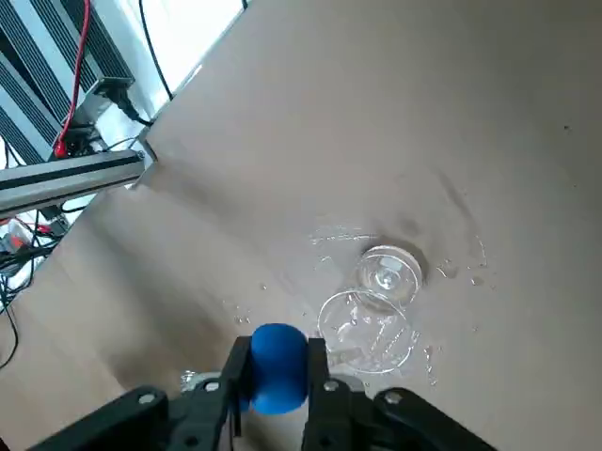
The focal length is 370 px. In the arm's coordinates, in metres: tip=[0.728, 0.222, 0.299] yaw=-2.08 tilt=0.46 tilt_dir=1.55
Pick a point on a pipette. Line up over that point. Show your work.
Pipette: at (279, 369)
Spot straight below the gripper: (399, 198)
Offset right in the image ≈ 0.010 m (as if seen from straight overhead; perspective puts the point's pixel left of the landing spot)
Offset up in the image ≈ 0.011 m (as if seen from straight overhead; perspective puts the point's pixel below the landing spot)
Image right, in the arm's axes = (cos(yaw), sin(yaw)) = (cos(-2.08), sin(-2.08)) = (-0.487, -0.873)
Image up, in the arm's axes = (-sin(yaw), cos(yaw)) = (0.873, -0.487)
Move = offset right × image right + offset up × image up = 0.010 × (-0.487, -0.873) + 0.011 × (0.873, -0.487) = (0.005, -0.014) m
Target = tip + move = (0.728, 0.222) + (0.005, -0.014) = (0.733, 0.208) m
Length of the move = √(0.005² + (-0.014)²) = 0.015 m
Already lined up (within 0.02 m)? 0.015 < 0.02, so yes
